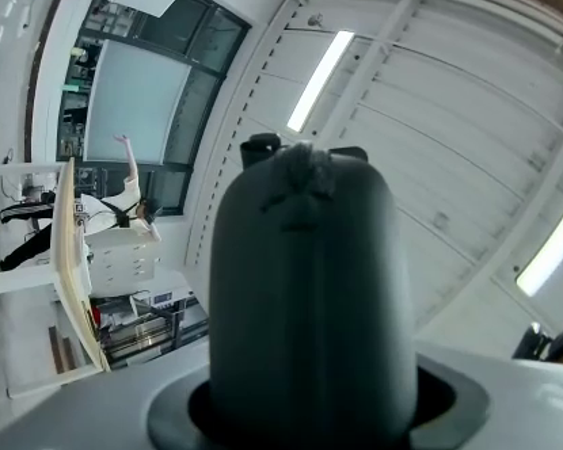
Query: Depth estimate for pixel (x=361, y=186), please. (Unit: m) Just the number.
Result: 0.088
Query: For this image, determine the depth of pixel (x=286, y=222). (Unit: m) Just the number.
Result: 0.082
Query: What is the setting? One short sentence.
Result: It is an indoor workshop or lab with a white ceiling.
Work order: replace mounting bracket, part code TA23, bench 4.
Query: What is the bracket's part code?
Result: TA23
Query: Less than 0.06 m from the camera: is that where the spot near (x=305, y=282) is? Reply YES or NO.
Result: NO
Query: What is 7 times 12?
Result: It is 84.
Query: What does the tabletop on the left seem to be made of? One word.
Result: Wood
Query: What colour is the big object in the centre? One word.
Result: Black
